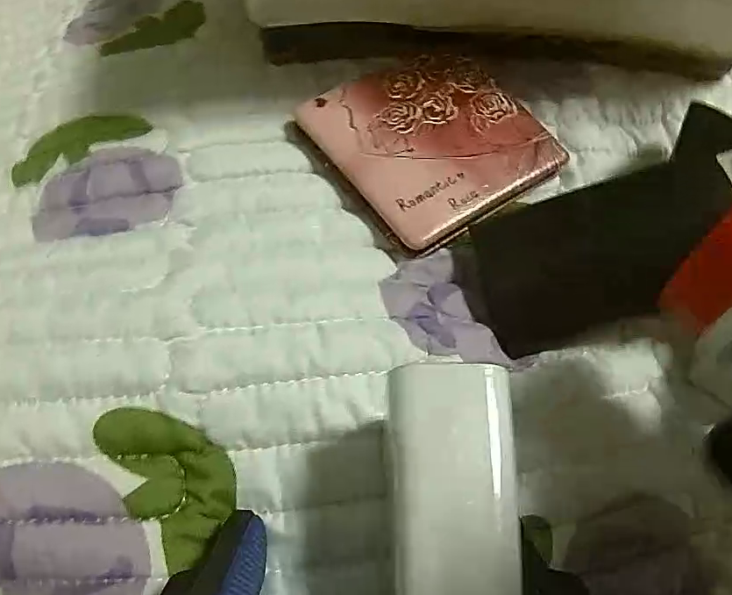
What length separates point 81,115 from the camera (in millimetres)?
174

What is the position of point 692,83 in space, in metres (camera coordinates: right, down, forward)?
(0.143, -0.102, 0.196)

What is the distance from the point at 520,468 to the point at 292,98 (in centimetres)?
14.1

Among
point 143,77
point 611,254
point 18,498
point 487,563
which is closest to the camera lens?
point 487,563

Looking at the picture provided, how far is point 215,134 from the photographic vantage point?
6.68 inches

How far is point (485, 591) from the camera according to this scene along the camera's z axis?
0.264 ft

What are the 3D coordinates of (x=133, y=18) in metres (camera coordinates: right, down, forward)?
(-0.104, -0.131, 0.207)

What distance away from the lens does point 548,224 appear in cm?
13.8

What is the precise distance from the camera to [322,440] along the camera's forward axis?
0.391ft

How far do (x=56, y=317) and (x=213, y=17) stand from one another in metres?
0.149

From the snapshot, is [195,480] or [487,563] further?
[195,480]

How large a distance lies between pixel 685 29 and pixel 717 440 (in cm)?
16.9

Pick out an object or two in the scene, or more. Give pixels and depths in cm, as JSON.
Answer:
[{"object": "white wall charger", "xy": [451, 508], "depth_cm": 8.7}, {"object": "pink rose-embossed flat case", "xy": [434, 148], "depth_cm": 16.6}]

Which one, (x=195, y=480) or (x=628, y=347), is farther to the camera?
(x=628, y=347)

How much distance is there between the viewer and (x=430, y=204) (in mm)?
157

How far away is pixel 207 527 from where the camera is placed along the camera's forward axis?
107 mm

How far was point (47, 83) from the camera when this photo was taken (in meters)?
0.185

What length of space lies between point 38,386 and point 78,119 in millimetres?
107
